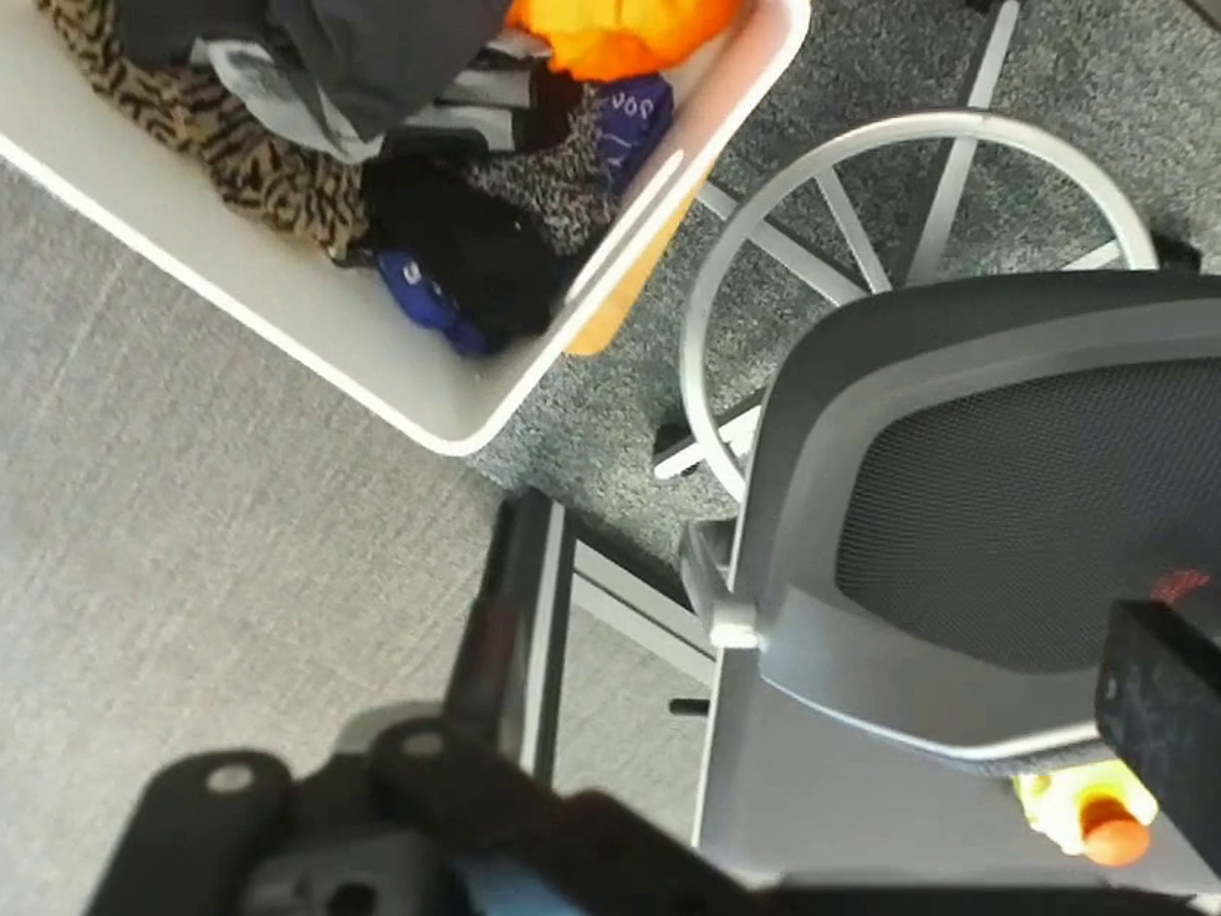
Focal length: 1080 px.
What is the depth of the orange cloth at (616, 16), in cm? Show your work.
Real size ≈ 12.3 cm
Edges: (507, 16), (732, 16)
Size in the image = 732 - 507 = 225 px
Distance from the camera = focal length · real size / size in the image = 1080 · 12.3 / 225 = 59.0 cm
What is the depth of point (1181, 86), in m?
1.274
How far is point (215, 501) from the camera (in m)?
1.573
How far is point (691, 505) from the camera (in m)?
1.546
